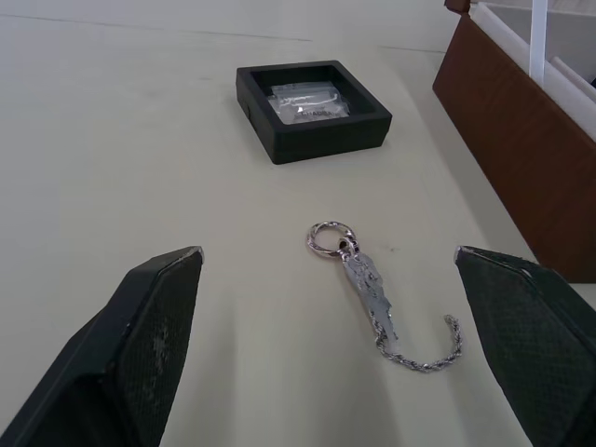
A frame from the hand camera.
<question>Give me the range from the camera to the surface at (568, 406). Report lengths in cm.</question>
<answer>6.0 centimetres</answer>
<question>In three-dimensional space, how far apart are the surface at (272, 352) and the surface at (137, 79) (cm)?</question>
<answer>19.6 centimetres</answer>
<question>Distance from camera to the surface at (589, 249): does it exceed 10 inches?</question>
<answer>no</answer>
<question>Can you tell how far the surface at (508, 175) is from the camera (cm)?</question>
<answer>18.1 centimetres</answer>
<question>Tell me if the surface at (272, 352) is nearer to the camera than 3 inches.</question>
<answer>no</answer>
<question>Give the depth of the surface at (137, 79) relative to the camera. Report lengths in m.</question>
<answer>0.231 metres</answer>
